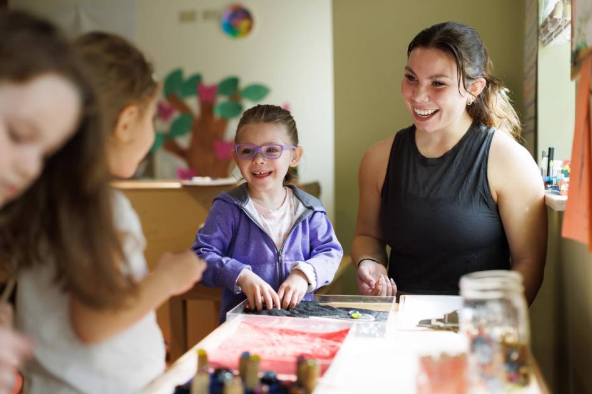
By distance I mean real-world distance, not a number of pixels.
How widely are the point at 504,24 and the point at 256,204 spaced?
2.02 meters

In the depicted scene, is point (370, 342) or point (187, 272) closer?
point (187, 272)

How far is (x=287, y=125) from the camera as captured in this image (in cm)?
192

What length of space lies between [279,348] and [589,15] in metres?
0.93

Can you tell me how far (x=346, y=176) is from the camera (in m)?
3.56

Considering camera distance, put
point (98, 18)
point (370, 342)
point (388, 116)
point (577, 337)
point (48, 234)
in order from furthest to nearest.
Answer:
point (98, 18), point (388, 116), point (577, 337), point (370, 342), point (48, 234)

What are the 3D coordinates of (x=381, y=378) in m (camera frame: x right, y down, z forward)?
(0.15, 0.33, 1.12)

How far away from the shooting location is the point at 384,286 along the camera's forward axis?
1748 millimetres

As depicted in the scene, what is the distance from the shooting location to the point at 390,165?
81.7 inches

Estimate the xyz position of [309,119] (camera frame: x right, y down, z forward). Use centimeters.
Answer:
(8, -47, 370)

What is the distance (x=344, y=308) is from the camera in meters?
1.54

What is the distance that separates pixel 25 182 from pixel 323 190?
9.32ft

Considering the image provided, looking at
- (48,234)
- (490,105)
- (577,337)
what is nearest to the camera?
(48,234)

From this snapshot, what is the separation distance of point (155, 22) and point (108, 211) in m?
3.40

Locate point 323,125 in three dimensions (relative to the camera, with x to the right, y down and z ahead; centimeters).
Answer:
(16, -43, 366)

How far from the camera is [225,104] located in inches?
156

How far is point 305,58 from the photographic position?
146 inches

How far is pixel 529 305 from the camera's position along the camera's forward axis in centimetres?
194

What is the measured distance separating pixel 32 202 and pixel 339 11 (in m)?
2.87

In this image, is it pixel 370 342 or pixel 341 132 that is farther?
pixel 341 132

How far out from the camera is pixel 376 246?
2.14 m

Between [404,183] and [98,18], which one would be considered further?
[98,18]

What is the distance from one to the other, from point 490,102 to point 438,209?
1.37ft
